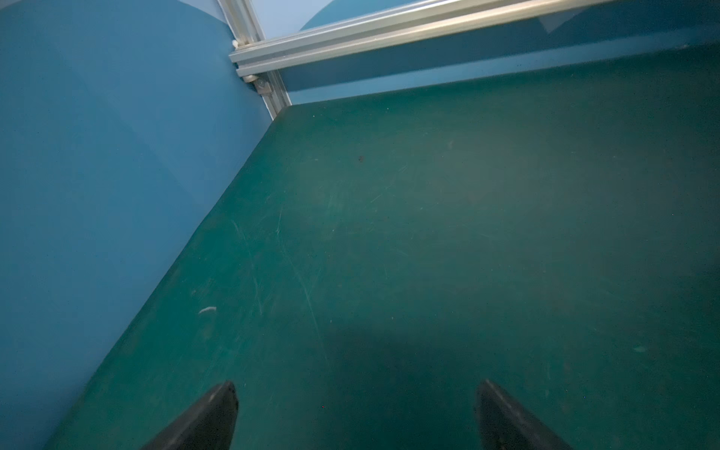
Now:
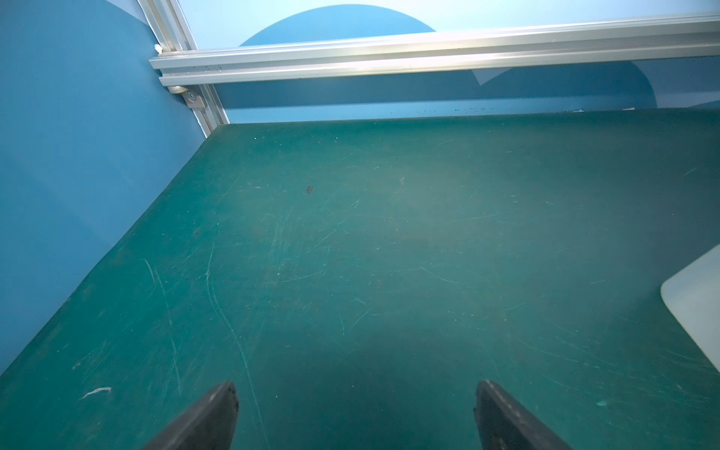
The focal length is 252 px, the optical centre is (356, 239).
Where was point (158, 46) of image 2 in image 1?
[234, 42]
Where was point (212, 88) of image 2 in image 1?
[277, 74]
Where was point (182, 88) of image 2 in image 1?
[254, 76]
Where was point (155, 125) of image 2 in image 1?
[234, 111]
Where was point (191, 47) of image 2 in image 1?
[261, 38]
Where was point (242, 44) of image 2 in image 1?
[302, 28]
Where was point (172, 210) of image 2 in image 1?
[249, 182]
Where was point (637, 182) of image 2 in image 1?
out of view
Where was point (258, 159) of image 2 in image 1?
[315, 134]
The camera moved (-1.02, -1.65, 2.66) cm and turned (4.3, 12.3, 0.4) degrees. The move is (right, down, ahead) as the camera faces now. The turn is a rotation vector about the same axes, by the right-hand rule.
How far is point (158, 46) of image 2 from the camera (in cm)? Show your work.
In image 1: (234, 42)
Lens distortion: small, but non-square pixels can throw off triangulation
Estimated depth ≈ 32.8 cm
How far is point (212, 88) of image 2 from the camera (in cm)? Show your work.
In image 1: (277, 74)
Lens distortion: small, but non-square pixels can throw off triangulation
Estimated depth ≈ 36.7 cm
